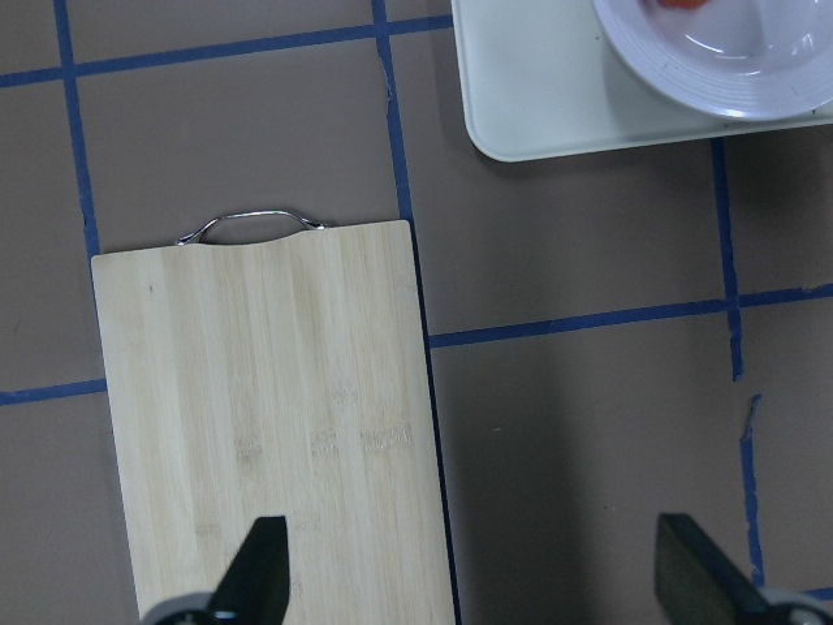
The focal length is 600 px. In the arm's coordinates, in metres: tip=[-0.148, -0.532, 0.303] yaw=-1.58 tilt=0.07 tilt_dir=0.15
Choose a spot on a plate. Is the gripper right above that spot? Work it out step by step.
Plate: pixel (738, 59)
Where the gripper would land: (440, 372)
Offset right in the image ≈ 0.226 m
Offset up in the image ≈ 0.235 m
Image right, in the arm's axes = (cos(yaw), sin(yaw)) = (cos(-1.58), sin(-1.58)) = (-0.009, -1.000)
Image up, in the arm's axes = (-sin(yaw), cos(yaw)) = (1.000, -0.009)
Move = offset right × image right + offset up × image up = 0.226 × (-0.009, -1.000) + 0.235 × (1.000, -0.009) = (0.233, -0.228) m
Goal = tip + move = (-0.148, -0.532) + (0.233, -0.228) = (0.085, -0.760) m
Distance to move = √(0.233² + (-0.228)²) = 0.326 m
Lined up (within 0.02 m)? 0.326 ≥ 0.02, so no
